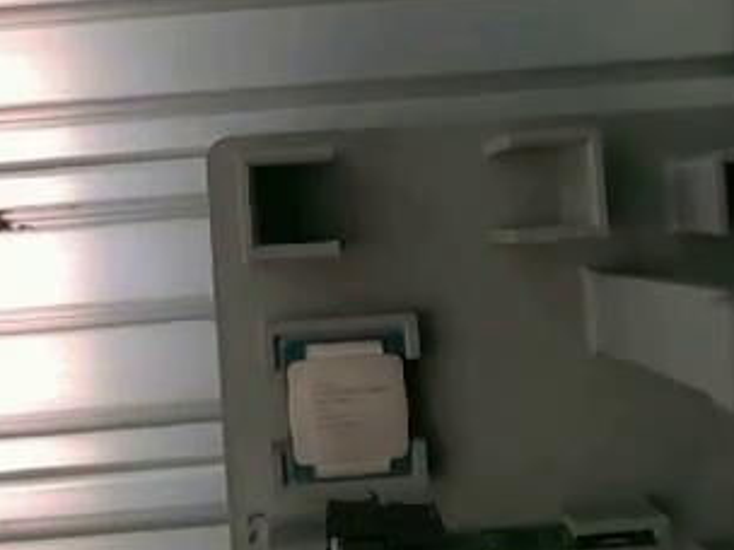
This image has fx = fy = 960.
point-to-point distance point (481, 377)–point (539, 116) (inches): 4
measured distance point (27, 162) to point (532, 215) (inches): 8
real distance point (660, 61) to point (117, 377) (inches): 10
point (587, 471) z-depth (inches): 15
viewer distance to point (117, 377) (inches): 14
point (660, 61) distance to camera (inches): 15
